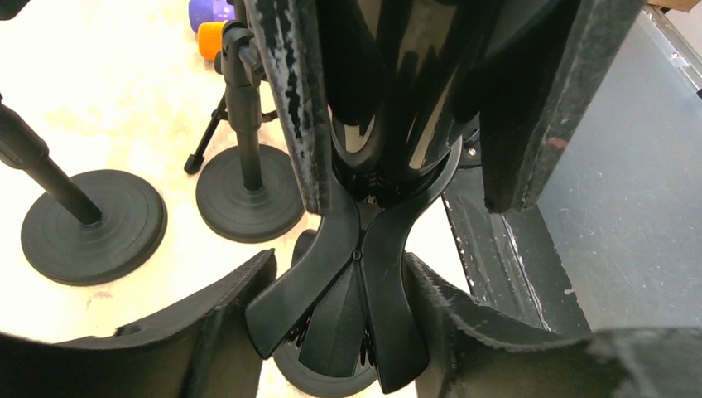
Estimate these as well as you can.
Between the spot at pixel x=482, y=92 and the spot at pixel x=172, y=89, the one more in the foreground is the spot at pixel x=482, y=92.
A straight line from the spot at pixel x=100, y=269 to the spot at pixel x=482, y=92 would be 33 cm long.
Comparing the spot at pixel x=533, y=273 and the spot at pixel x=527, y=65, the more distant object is the spot at pixel x=533, y=273.
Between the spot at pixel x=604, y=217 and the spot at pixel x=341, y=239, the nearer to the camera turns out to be the spot at pixel x=341, y=239.
